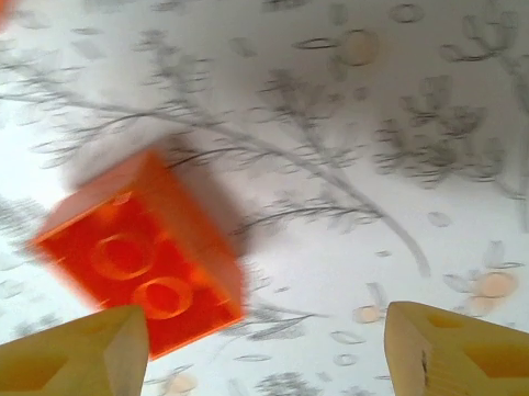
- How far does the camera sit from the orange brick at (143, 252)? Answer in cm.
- Estimated at 10.5 cm.
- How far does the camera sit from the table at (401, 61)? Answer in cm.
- Estimated at 10.7 cm.
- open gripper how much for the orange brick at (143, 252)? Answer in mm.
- I'd estimate 36 mm.
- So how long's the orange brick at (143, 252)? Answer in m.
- I'd guess 0.051 m.
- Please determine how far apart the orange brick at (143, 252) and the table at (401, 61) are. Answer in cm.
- Around 7.9 cm, point to point.
